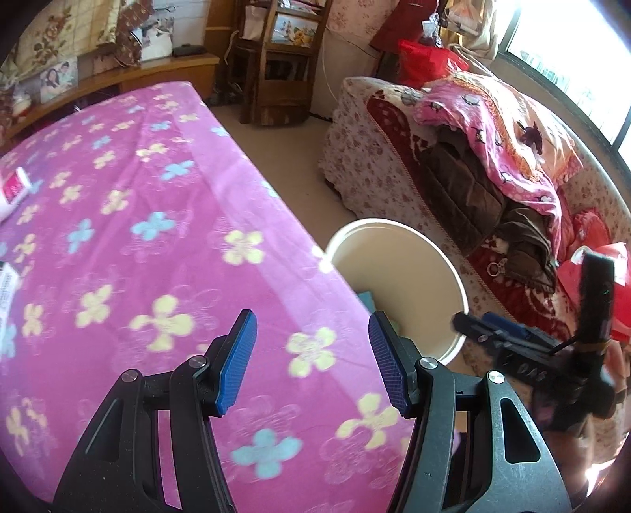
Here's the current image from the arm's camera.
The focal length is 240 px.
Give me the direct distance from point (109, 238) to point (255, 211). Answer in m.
Approximately 0.155 m
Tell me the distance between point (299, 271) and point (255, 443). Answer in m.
Approximately 0.143 m
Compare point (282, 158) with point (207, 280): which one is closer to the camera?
Point (207, 280)
